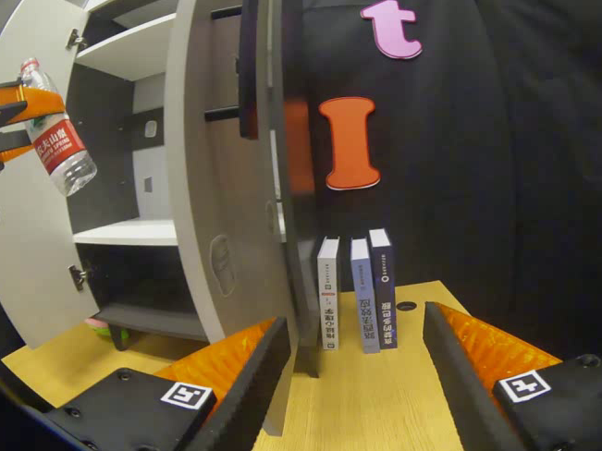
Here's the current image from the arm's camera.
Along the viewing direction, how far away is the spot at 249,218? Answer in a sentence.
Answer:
It's about 29.6 cm away.
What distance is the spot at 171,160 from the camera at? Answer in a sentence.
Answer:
It's 17.1 cm away.
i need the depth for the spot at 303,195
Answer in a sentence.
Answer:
I'd estimate 51.7 cm.
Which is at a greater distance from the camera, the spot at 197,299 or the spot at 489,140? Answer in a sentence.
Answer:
The spot at 489,140 is deeper.
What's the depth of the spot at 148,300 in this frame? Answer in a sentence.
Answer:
The spot at 148,300 sits about 64.4 cm away.
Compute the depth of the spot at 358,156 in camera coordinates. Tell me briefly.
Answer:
About 79.1 cm from the camera.
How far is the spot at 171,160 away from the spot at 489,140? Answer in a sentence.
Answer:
I get 87.9 cm.
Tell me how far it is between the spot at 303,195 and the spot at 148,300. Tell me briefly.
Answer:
Estimated: 49.3 cm.
